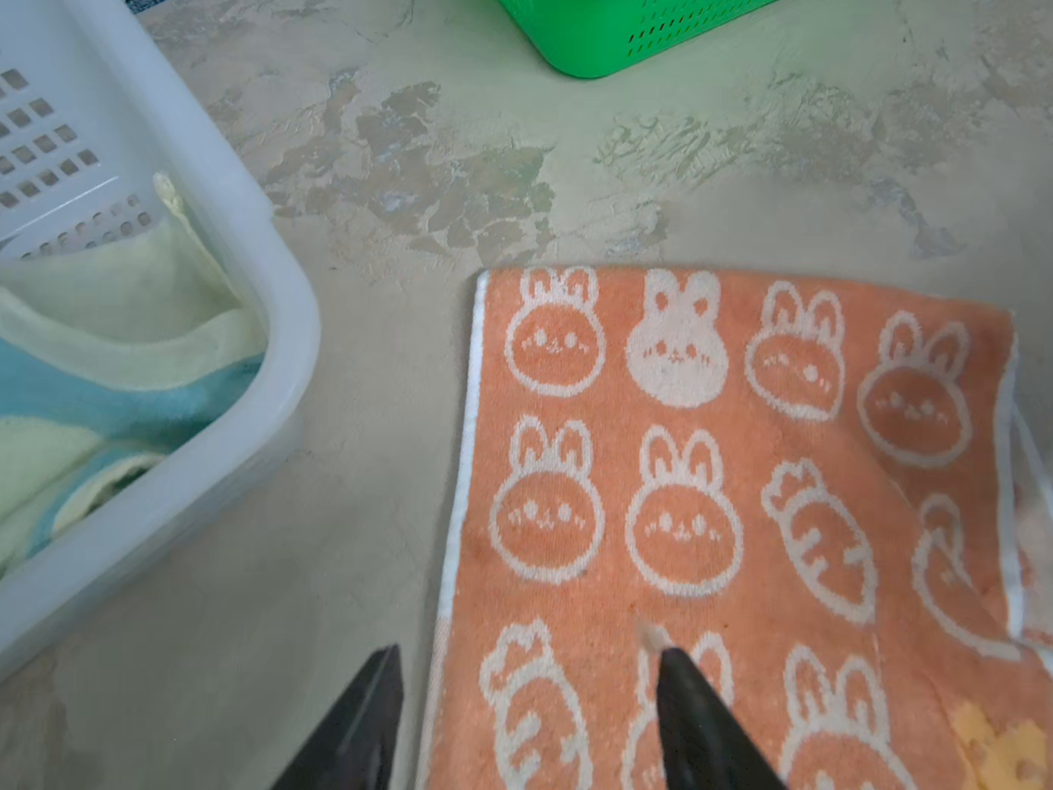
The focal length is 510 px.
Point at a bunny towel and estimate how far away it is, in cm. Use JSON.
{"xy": [733, 465], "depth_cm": 23.4}
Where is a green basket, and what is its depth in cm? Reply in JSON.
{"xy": [606, 1], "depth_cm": 26.8}
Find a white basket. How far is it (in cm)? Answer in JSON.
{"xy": [15, 108], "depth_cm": 24.8}
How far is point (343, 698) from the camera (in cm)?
7.6
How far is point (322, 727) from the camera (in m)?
0.071
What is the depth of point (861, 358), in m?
0.246
